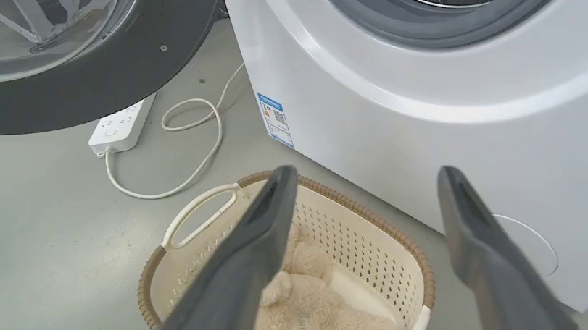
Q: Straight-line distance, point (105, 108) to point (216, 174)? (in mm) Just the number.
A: 283
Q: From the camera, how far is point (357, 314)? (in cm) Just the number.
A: 42.4
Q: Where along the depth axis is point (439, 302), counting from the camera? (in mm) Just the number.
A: 475
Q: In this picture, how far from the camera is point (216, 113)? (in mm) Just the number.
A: 876
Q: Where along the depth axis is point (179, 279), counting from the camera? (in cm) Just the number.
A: 47.2
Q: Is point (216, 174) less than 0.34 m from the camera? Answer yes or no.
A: No.
